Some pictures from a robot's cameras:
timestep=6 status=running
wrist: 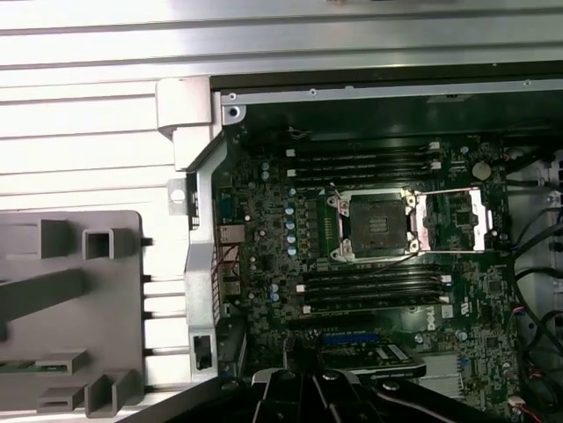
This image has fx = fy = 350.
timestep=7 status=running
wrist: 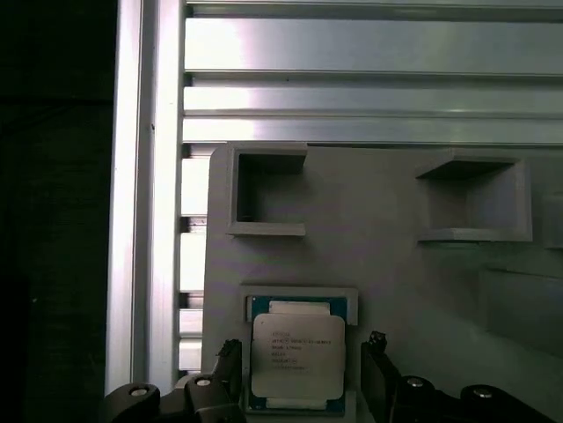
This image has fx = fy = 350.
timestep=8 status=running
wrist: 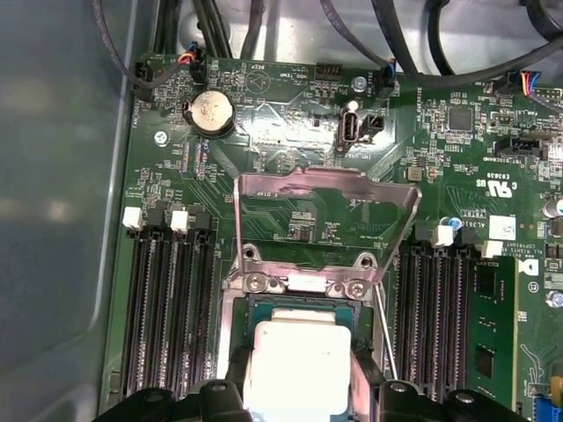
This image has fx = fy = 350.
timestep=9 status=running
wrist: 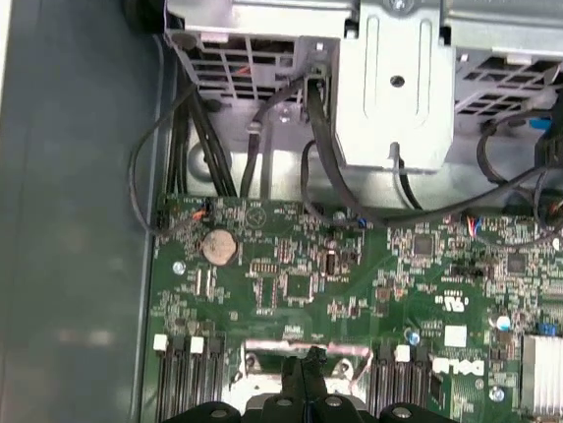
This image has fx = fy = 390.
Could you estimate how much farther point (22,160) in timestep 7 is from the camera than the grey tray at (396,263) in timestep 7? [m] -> around 0.853 m
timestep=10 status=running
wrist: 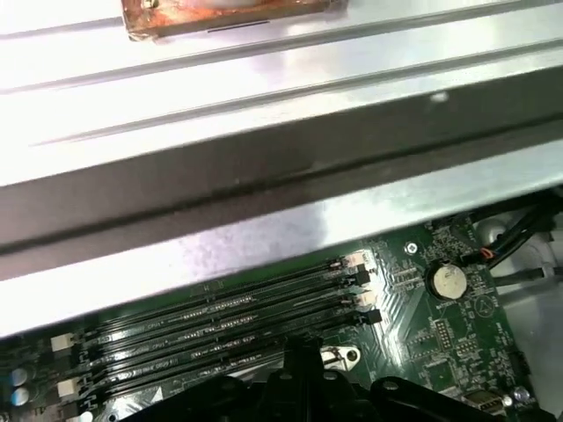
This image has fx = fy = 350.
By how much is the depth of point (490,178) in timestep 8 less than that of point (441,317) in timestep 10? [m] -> 0.029 m
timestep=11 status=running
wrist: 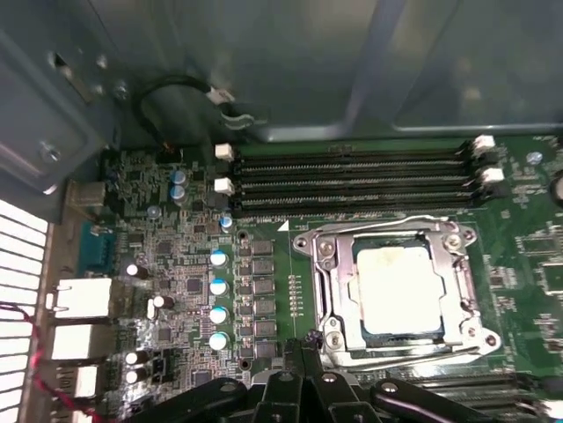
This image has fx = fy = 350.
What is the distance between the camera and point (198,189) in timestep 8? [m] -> around 0.168 m
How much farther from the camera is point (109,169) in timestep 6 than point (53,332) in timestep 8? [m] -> 0.255 m
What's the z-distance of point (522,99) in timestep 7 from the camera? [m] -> around 0.194 m
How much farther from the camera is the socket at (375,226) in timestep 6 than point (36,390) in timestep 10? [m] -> 0.191 m
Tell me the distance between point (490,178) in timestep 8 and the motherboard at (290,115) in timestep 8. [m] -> around 0.104 m
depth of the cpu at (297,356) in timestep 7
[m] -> around 0.161 m
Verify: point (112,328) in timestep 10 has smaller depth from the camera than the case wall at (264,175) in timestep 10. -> no
